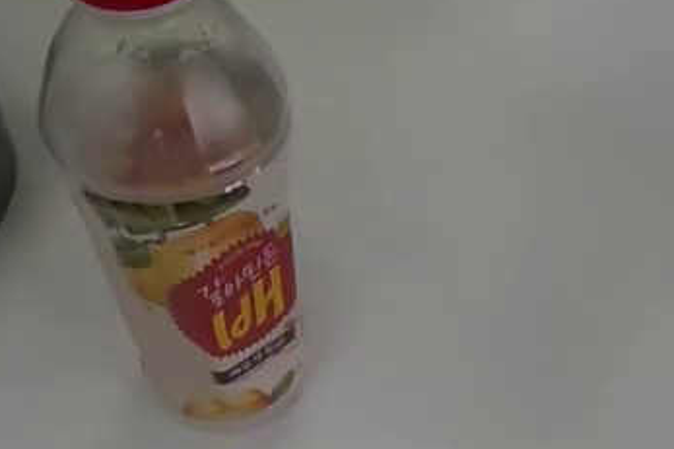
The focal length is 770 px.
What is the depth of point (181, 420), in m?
0.314
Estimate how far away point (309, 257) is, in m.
0.367
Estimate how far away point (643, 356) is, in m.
0.346
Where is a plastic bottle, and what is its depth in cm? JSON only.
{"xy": [171, 131], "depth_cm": 18.7}
